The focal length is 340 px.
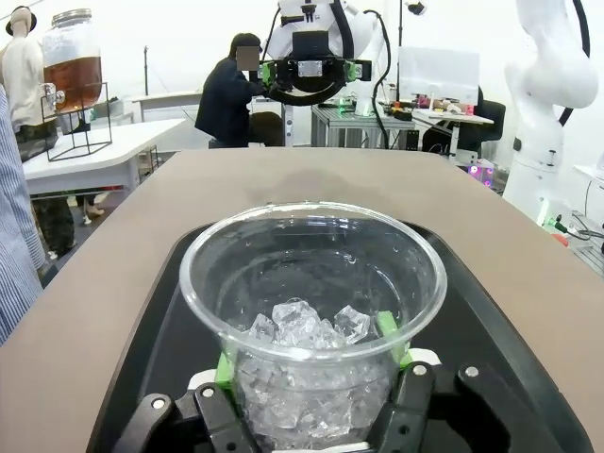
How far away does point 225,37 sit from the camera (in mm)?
3240

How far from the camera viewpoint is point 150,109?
10.550 feet

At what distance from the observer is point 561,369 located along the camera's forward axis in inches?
7.67

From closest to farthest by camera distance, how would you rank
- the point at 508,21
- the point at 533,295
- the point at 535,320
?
1. the point at 535,320
2. the point at 533,295
3. the point at 508,21

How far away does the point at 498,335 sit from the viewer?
0.732 ft

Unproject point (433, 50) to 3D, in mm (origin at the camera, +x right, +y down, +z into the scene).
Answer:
(897, -1408, 2079)

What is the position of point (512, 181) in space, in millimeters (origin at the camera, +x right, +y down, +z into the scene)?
(448, -139, 652)

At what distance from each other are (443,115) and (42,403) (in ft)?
8.59

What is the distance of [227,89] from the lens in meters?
2.04

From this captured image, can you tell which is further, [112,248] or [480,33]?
[480,33]

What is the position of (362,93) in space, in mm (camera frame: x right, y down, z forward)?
(430, -1223, 2554)

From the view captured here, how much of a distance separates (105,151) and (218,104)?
1616 millimetres

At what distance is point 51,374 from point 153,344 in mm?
82

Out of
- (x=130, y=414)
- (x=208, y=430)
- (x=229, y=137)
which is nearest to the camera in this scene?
(x=208, y=430)

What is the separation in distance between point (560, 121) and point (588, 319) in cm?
55.7

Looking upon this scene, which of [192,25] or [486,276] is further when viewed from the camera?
[192,25]

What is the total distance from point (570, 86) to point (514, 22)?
3.48 metres

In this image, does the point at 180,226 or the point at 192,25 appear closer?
the point at 180,226

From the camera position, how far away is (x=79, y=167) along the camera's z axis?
23.55 inches

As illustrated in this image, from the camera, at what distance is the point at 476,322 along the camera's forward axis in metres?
0.24

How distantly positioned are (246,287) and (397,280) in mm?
60

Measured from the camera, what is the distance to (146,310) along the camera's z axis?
223 millimetres

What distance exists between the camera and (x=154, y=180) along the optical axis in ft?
1.70
